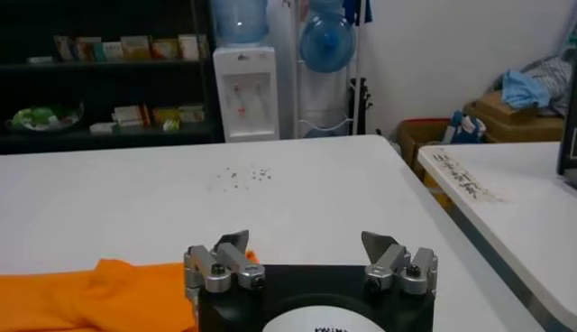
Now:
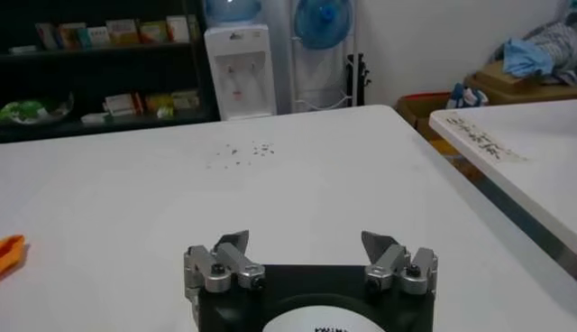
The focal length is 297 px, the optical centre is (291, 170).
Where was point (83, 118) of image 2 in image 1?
[91, 127]
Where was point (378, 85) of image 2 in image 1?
[379, 108]
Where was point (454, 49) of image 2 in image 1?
[455, 77]
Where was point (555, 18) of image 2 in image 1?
[553, 53]
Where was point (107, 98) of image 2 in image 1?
[116, 109]
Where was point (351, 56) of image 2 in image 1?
[353, 80]
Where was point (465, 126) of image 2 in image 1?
[449, 164]
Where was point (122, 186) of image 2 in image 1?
[127, 203]
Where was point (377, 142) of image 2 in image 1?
[368, 173]
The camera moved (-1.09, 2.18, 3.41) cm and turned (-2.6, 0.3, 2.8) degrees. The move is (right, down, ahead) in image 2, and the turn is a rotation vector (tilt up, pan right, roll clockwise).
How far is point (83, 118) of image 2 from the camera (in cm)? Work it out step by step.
Same point in image 1: (91, 127)
Lens distortion: small
With the camera's turn undone = (91, 127) rotated by (2.6, -0.3, -2.8) degrees = (85, 123)
Disparity in y = 123 - 118 = 5 px, too small to triangulate
Depth by eye ~ 162.8 cm
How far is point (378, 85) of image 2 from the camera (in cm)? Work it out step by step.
Same point in image 1: (379, 108)
Lens distortion: small
With the camera's turn undone = (379, 108) rotated by (2.6, -0.3, -2.8) degrees = (375, 90)
Disparity in y = 90 - 85 = 5 px, too small to triangulate
Depth by eye ~ 193.3 cm
